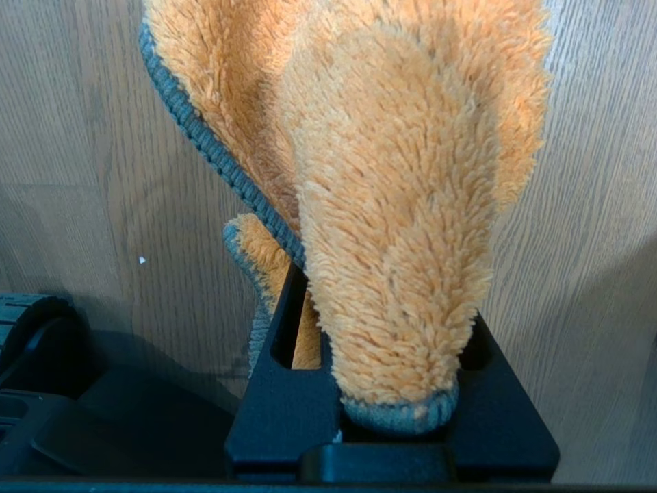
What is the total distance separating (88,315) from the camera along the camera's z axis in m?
0.51

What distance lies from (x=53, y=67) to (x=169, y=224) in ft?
0.56

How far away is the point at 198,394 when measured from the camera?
55.4cm

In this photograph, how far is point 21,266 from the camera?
0.49 metres

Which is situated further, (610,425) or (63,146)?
(610,425)

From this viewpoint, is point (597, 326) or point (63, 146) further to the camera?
point (597, 326)

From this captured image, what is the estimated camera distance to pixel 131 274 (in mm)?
487

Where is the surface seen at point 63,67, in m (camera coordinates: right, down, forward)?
(-0.237, -0.160, 0.395)

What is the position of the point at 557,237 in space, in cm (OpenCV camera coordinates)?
(22.7, -0.8, 43.9)

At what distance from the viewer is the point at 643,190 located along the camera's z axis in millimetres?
417

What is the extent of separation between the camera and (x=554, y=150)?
1.311ft

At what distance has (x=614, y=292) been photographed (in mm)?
469

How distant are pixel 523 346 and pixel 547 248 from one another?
0.415 feet

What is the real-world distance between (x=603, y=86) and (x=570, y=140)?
0.05 metres

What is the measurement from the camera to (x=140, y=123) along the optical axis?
16.25 inches

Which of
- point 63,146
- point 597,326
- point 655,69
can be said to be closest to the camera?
point 655,69

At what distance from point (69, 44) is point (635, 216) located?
549mm
